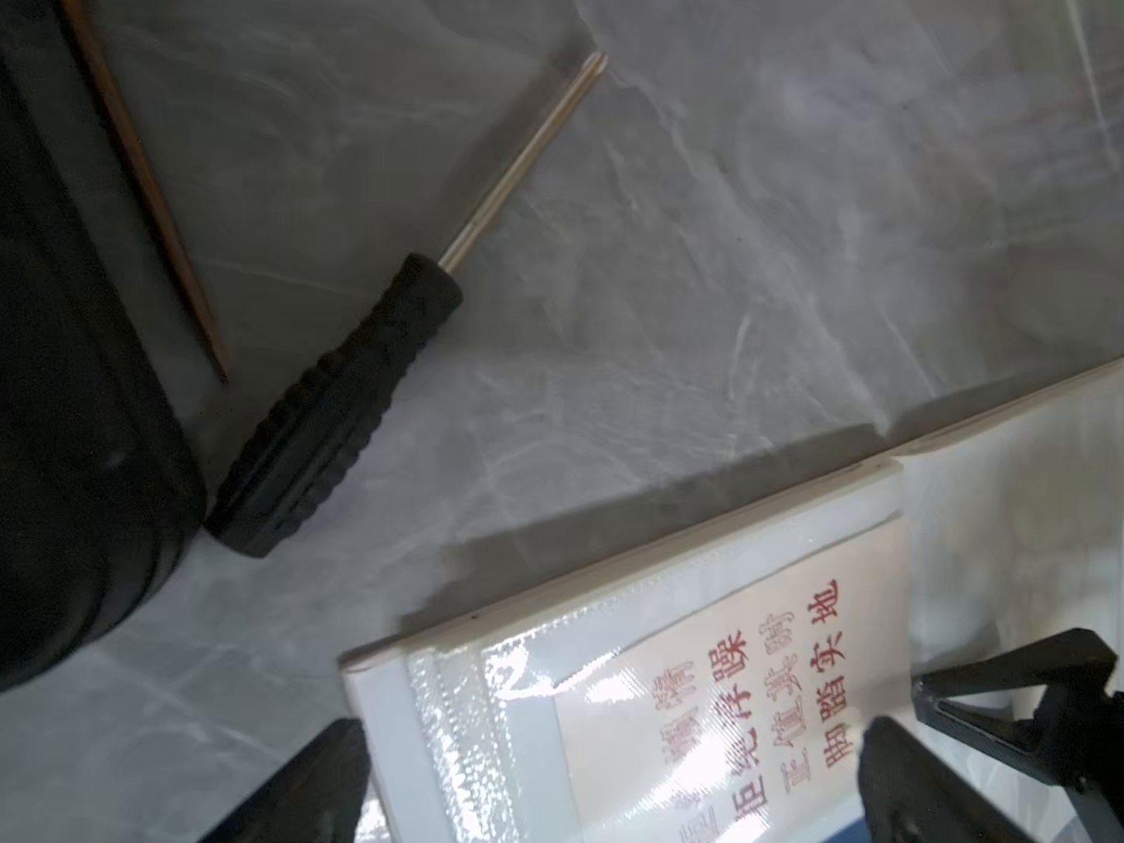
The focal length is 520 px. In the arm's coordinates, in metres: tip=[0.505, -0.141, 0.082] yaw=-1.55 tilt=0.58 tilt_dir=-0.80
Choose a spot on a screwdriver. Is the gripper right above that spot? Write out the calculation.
Screwdriver: pixel (296, 458)
Where the gripper would land: (516, 627)
Gap right in the picture ≈ -0.052 m
Gap up in the picture ≈ 0.049 m
Picture right, in the arm's axes = (cos(yaw), sin(yaw)) = (cos(-1.55), sin(-1.55)) = (0.021, -1.000)
Picture up, in the arm's axes = (-sin(yaw), cos(yaw)) = (1.000, 0.021)
Move = gap right × picture right + gap up × picture up = -0.052 × (0.021, -1.000) + 0.049 × (1.000, 0.021) = (0.048, 0.053) m
Goal = tip + move = (0.505, -0.141) + (0.048, 0.053) = (0.553, -0.088) m
Length of the move = √(0.048² + 0.053²) = 0.072 m
Lined up (within 0.02 m)? 0.072 ≥ 0.02, so no
